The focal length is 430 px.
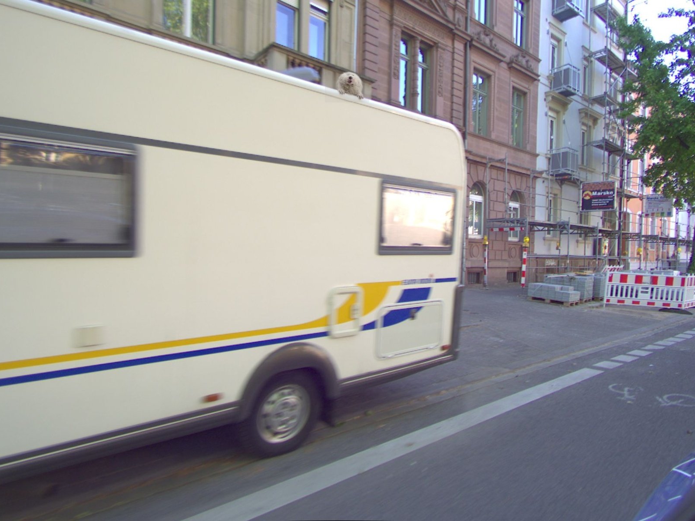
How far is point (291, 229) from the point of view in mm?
3157

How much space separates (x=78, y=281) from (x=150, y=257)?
393mm

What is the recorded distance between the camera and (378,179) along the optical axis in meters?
3.67

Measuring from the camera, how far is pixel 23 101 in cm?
212

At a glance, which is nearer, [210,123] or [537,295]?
[210,123]

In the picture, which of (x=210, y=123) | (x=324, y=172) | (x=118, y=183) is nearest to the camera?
(x=118, y=183)

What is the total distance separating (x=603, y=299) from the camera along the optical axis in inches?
532

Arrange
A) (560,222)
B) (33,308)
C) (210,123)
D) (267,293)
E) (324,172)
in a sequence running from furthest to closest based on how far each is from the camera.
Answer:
(560,222)
(324,172)
(267,293)
(210,123)
(33,308)

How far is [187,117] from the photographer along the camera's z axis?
2635 millimetres

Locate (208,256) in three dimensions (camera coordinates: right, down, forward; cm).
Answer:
(-91, -3, 280)

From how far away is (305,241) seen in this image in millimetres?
3256

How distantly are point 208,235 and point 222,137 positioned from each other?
0.62 meters

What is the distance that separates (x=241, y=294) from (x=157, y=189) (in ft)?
2.79

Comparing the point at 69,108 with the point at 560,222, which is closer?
the point at 69,108

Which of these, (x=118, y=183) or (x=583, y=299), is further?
(x=583, y=299)

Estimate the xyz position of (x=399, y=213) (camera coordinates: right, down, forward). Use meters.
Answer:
(0.47, -0.41, 3.87)

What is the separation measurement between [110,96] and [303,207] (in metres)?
1.40

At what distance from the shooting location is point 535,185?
58.8 feet

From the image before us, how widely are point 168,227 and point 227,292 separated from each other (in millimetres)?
573

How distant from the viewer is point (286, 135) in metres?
3.10

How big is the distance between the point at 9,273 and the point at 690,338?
10.4 m

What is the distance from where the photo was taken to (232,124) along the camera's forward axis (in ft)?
9.27

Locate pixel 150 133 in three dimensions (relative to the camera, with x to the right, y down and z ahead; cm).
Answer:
(-117, -73, 253)
